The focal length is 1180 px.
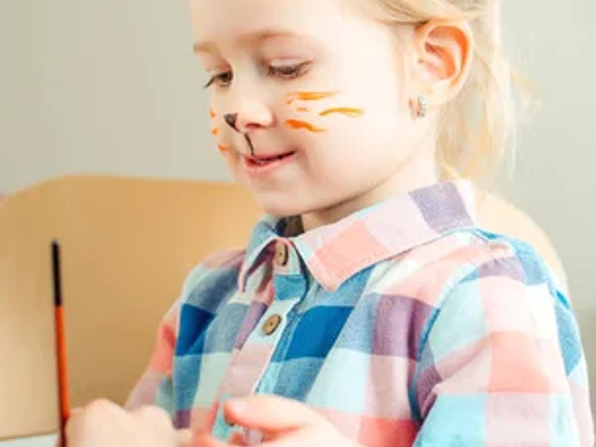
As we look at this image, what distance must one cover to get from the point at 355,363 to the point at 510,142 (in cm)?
22

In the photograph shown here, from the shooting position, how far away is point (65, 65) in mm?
2436

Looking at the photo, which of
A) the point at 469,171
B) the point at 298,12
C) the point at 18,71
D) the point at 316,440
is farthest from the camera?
the point at 18,71

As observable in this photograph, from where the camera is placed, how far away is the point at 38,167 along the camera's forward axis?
7.95 feet

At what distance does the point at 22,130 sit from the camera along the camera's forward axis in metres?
2.38

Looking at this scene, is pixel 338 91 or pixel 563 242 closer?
pixel 338 91

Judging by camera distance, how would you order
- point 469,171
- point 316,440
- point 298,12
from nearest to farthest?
point 316,440 → point 298,12 → point 469,171

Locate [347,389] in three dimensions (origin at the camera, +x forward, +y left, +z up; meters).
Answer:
(0.48, -0.02, -0.07)

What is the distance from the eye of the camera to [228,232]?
2.42 ft

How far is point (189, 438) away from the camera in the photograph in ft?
1.32

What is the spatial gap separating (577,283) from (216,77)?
7.11 ft

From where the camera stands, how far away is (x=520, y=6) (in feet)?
2.42

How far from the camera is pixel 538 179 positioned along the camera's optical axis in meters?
2.55

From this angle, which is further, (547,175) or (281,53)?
(547,175)

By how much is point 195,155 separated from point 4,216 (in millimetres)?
1692

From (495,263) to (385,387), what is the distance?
0.07m

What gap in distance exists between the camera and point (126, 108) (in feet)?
7.96

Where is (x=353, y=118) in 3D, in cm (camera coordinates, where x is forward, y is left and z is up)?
(51, -2, 5)

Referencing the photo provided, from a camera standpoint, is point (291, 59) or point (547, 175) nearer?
point (291, 59)

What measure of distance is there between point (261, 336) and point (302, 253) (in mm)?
42

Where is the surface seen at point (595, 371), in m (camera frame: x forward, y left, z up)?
(2.65, -0.67, -0.34)

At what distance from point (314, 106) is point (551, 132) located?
85.2 inches

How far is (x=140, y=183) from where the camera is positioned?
755 millimetres
